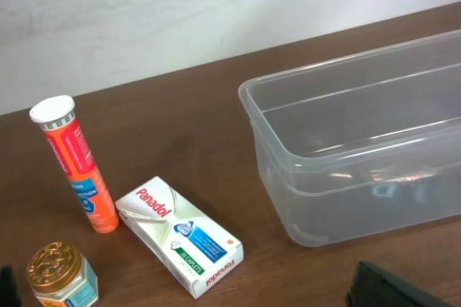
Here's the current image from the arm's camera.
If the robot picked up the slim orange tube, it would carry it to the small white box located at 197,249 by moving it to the right in the frame.
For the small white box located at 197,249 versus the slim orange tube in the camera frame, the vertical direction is down.
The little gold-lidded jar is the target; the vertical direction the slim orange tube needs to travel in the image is down.
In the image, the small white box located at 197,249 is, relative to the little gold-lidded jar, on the right.
